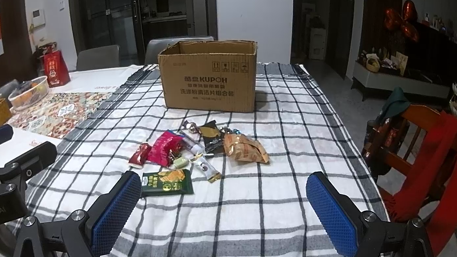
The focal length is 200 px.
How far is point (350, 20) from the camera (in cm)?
223.6
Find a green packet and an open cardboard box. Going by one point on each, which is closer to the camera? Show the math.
Green packet: pixel (167, 182), depth ~ 30.6 cm
Open cardboard box: pixel (208, 75), depth ~ 46.2 cm
Depths: 30.6 < 46.2
Closer: green packet
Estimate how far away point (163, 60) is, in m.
0.461
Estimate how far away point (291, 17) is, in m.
1.397
